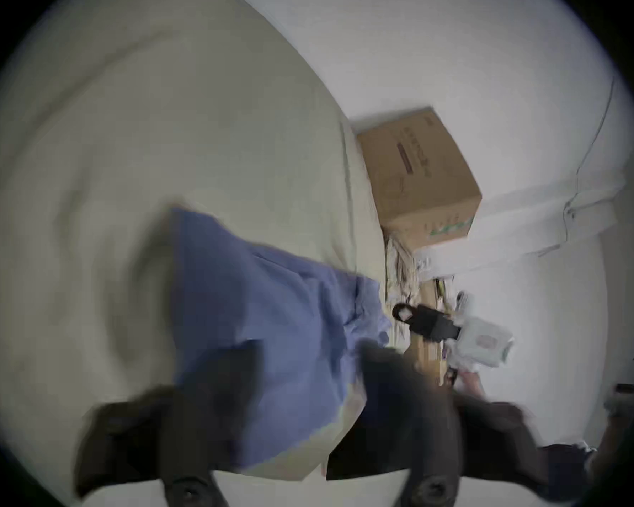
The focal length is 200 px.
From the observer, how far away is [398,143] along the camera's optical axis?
35.85 inches

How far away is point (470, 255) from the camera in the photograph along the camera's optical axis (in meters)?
2.50

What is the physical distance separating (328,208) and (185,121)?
27.8cm

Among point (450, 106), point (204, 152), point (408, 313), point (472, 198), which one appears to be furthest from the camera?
point (450, 106)

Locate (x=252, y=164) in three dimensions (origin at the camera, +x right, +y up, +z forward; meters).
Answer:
(-0.071, 0.101, 0.206)

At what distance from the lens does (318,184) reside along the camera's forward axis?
357 mm

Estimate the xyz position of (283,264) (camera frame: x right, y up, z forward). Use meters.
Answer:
(-0.034, -0.011, 0.203)

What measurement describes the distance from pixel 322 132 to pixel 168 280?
50.3 centimetres

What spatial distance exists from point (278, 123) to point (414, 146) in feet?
2.87

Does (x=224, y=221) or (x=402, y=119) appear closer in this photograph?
(x=224, y=221)

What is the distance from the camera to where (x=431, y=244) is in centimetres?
114.4

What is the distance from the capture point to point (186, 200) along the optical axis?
12.8cm

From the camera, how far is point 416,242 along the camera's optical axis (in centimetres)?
110.4

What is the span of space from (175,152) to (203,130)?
46 millimetres

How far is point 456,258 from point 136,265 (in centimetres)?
327.1

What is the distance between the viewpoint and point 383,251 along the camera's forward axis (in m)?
0.79

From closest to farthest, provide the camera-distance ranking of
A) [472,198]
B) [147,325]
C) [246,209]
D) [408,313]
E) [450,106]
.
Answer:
[147,325], [246,209], [408,313], [472,198], [450,106]

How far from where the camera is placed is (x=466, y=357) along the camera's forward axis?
0.766 ft

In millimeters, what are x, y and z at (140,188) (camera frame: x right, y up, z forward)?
(-116, 44, 96)

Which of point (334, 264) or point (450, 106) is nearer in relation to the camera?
point (334, 264)

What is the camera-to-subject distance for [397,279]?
791 millimetres

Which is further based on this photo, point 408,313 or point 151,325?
point 408,313
